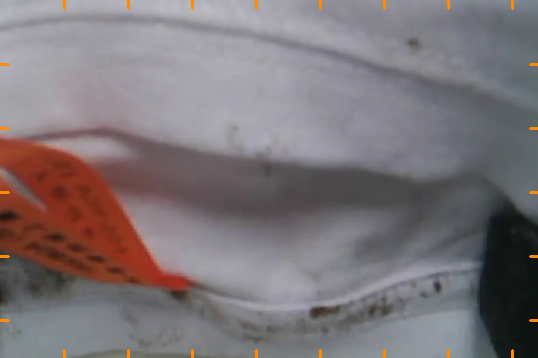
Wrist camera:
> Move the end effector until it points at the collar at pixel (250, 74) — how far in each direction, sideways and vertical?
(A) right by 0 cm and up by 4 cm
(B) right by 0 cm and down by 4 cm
(A)
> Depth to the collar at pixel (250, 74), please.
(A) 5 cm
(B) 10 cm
(B)
